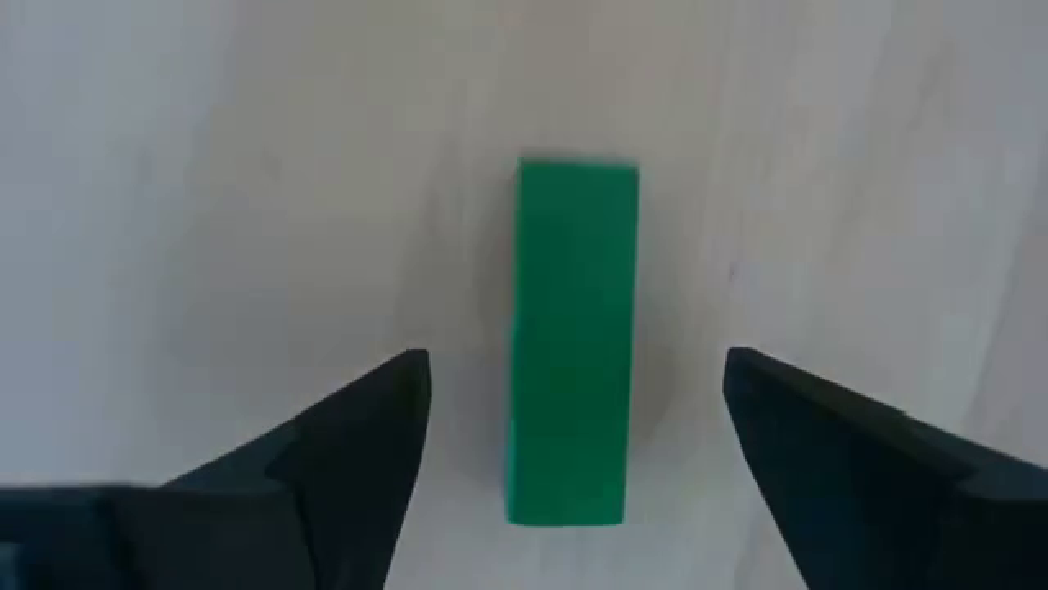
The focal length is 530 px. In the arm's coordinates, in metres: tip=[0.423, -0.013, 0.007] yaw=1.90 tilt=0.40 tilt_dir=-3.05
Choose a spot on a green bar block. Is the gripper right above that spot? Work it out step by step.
Green bar block: pixel (572, 343)
Going straight down, the gripper lands at: (569, 379)
Error right in the picture ~ 0.001 m
Error up in the picture ~ 0.008 m
Picture right, in the arm's axes = (cos(yaw), sin(yaw)) = (cos(1.90), sin(1.90)) = (-0.323, 0.946)
Picture up, in the arm's axes = (-sin(yaw), cos(yaw)) = (-0.946, -0.323)
Move = error right * picture right + error up * picture up = 0.001 * (-0.323, 0.946) + 0.008 * (-0.946, -0.323) = (-0.008, -0.002) m
Target = tip + move = (0.423, -0.013) + (-0.008, -0.002) = (0.415, -0.015) m
Distance to move = sqrt((-0.008)**2 + (-0.002)**2) = 0.008 m
Lined up (within 0.02 m)? 0.008 < 0.02, so yes
